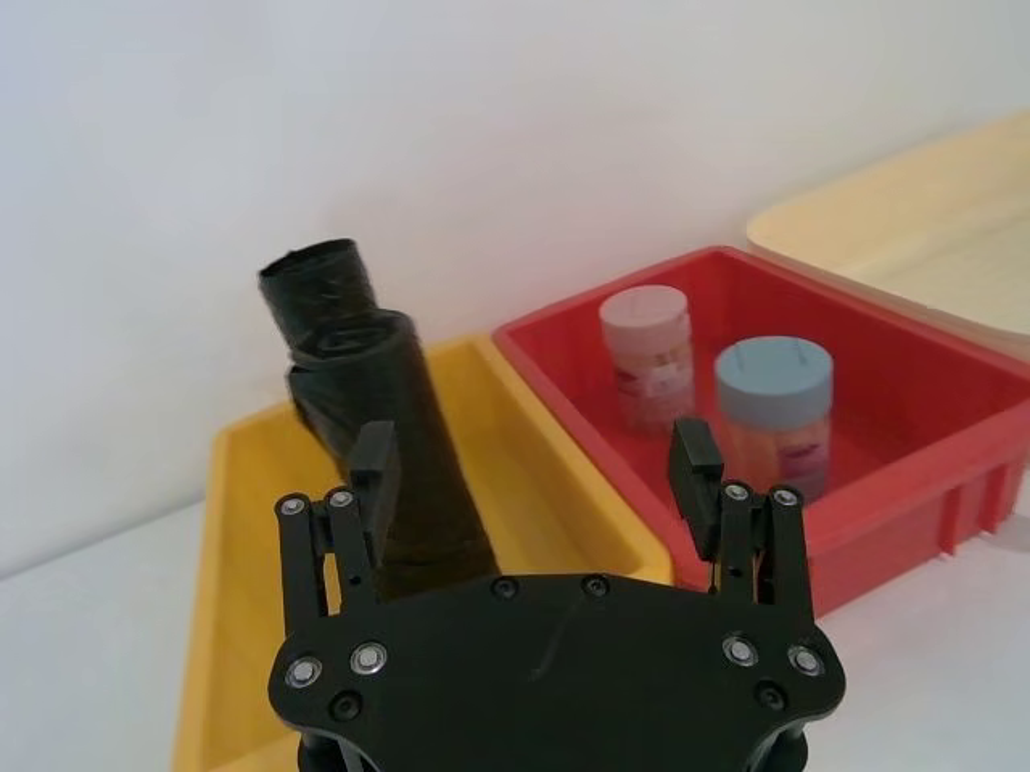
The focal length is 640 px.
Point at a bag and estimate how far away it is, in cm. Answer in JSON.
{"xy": [416, 483], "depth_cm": 24.8}
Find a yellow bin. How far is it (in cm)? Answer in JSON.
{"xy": [218, 563], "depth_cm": 29.7}
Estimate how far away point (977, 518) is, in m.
0.290
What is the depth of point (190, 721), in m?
0.217
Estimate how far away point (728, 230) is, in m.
0.515
